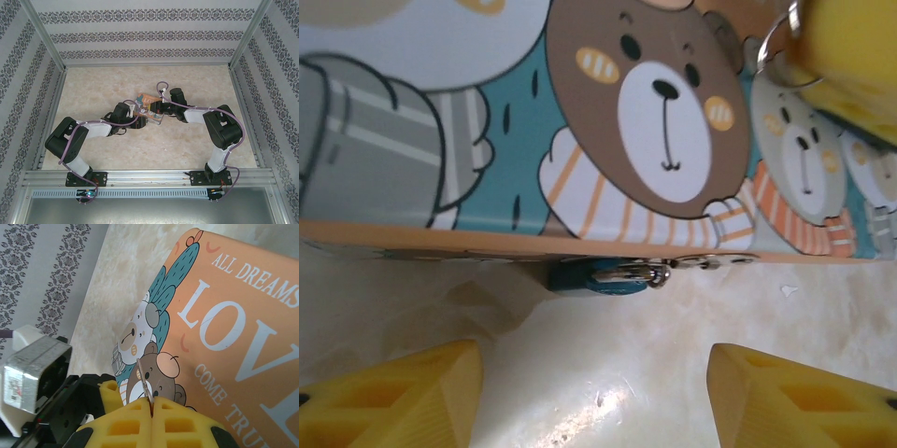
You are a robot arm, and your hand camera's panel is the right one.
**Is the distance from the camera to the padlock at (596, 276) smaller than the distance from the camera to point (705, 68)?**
no

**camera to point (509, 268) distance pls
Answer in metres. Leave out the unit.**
0.121

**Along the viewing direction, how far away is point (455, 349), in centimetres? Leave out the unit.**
8.4

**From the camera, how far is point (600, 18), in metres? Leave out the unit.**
0.061

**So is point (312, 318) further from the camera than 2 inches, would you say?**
yes

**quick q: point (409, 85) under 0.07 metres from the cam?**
yes

